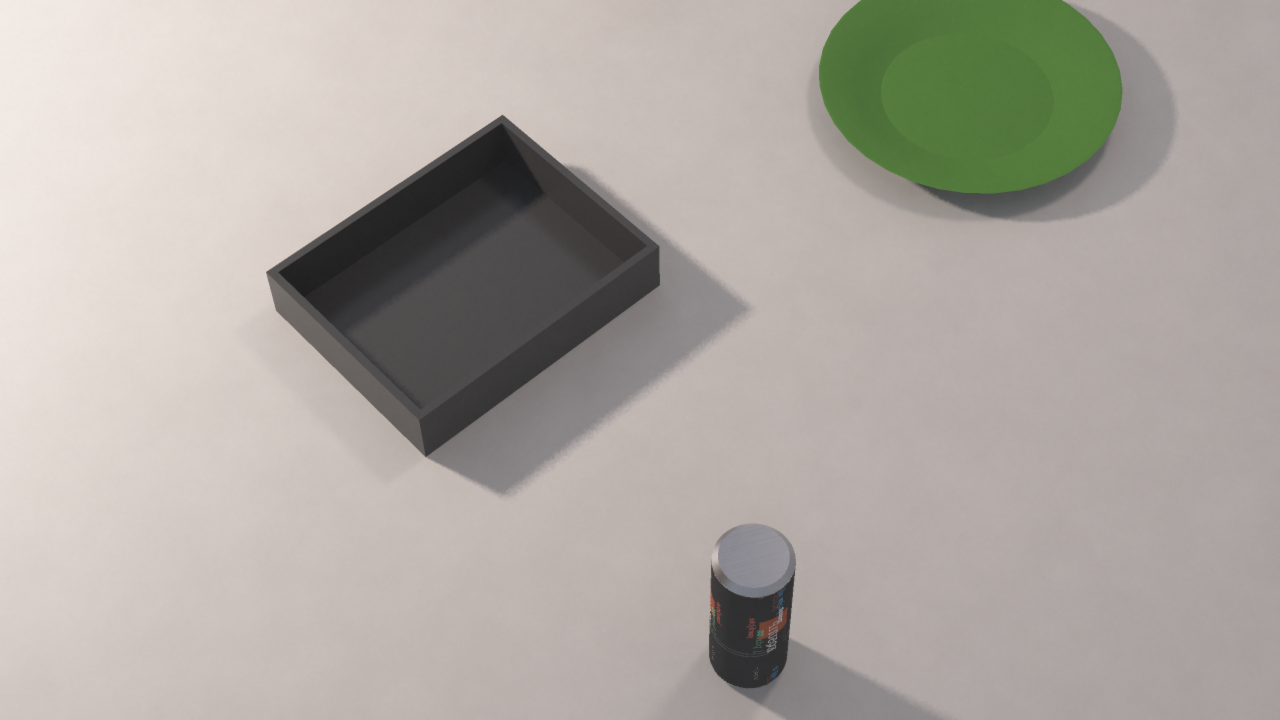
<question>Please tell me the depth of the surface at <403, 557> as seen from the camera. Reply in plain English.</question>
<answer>In camera coordinates, the surface at <403, 557> has a depth of 1.44 m.</answer>
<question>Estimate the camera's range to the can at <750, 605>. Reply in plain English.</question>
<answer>The range from the camera to the can at <750, 605> is 1.28 m.</answer>
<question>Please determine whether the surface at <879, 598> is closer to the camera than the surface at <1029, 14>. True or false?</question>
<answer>true</answer>
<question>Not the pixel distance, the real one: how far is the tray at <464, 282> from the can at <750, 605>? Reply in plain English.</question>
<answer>In the real scene, the tray at <464, 282> and the can at <750, 605> are separated by 0.42 m, point to point.</answer>
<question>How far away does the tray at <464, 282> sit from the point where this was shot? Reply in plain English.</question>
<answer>In camera coordinates, the tray at <464, 282> has a depth of 1.58 m.</answer>
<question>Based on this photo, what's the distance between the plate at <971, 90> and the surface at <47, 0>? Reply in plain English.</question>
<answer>The actual distance between the plate at <971, 90> and the surface at <47, 0> is close to 0.79 m.</answer>
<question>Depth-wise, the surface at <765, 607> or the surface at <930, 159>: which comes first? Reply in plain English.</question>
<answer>Of the surface at <765, 607> and the surface at <930, 159>, the one in front from the camera's view is the surface at <765, 607>.</answer>
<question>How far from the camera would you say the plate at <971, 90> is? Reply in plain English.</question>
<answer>Relative to the camera, the plate at <971, 90> sits at a depth of 1.69 m.</answer>
